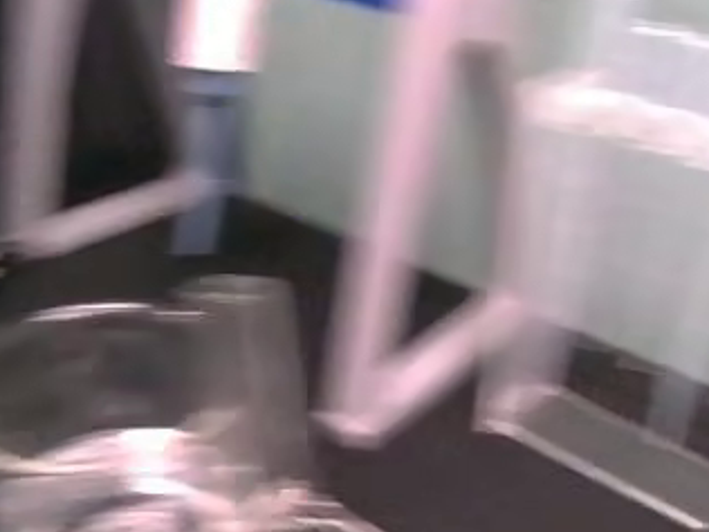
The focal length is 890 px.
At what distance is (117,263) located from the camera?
618mm

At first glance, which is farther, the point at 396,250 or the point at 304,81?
the point at 304,81

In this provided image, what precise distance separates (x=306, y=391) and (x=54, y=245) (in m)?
0.218

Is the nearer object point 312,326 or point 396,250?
point 396,250

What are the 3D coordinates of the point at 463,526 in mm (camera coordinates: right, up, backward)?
(51, -123, -411)

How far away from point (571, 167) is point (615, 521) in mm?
171

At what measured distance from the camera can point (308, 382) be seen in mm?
519

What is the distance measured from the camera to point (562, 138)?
0.386 meters

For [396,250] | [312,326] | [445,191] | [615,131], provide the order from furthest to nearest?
[445,191] → [312,326] → [396,250] → [615,131]

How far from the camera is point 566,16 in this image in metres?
0.803

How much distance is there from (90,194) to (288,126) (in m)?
0.419

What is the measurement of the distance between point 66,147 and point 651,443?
540 mm

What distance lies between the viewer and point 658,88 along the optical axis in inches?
14.48

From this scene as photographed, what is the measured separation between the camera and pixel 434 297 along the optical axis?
0.593 m

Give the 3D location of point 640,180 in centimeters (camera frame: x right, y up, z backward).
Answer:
(27.0, 8.1, -81.4)

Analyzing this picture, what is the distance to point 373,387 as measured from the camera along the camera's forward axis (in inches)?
17.76

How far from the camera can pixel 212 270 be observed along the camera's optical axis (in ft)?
2.021
